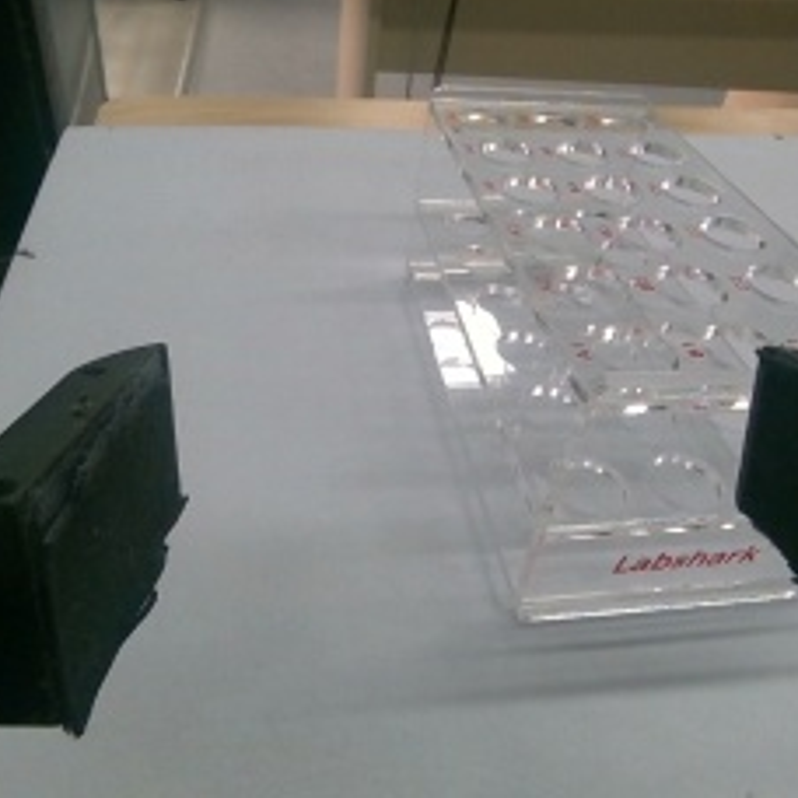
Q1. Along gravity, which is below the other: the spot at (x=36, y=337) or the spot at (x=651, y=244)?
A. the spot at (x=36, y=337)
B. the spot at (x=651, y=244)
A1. A

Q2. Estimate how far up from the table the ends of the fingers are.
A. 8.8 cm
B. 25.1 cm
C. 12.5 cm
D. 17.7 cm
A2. A

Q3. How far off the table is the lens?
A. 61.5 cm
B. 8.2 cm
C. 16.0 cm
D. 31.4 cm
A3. C

